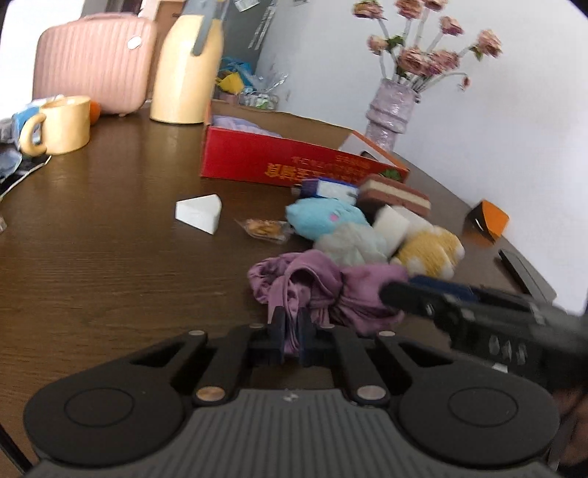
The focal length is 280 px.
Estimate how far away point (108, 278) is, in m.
0.176
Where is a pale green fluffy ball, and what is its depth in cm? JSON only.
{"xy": [349, 242], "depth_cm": 22.1}
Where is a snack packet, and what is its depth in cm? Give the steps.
Pixel: (265, 228)
Edge pixels: (243, 229), (292, 233)
Size in the image = sqrt((292 - 243)^2 + (233 - 229)^2) = 49 px
Physical size: about 5.2 cm
Depth = focal length * physical size / size in the image = 280 * 5.2 / 49 = 29.7 cm
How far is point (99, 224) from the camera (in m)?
0.216
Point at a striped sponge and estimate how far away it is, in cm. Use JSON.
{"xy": [397, 194], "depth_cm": 33.8}
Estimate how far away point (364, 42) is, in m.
1.128
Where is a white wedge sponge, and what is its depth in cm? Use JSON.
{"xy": [200, 213], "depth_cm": 24.7}
